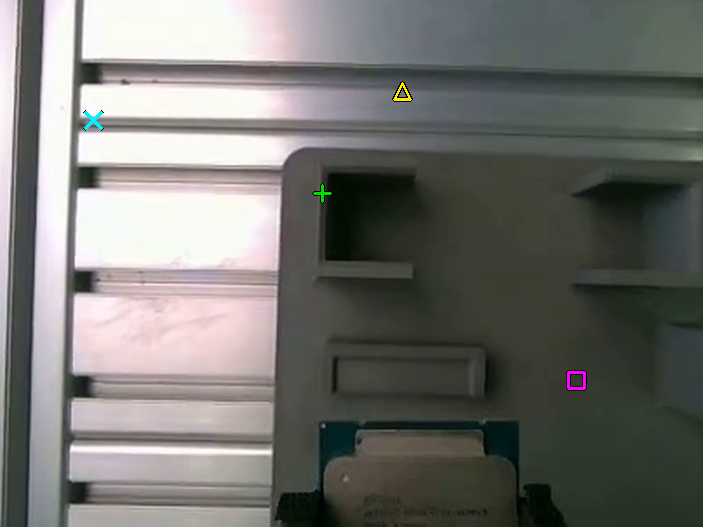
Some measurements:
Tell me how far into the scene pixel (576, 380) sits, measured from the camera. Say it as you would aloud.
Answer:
Twenty-five centimetres
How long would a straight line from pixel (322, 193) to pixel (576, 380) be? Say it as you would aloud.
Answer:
Twelve centimetres
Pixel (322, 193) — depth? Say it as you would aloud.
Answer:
Twenty-two centimetres
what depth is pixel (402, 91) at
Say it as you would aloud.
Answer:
Twenty-six centimetres
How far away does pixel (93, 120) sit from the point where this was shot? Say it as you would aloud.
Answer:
Twenty-seven centimetres
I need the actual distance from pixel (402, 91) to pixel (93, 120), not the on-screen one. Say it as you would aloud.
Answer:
Twelve centimetres
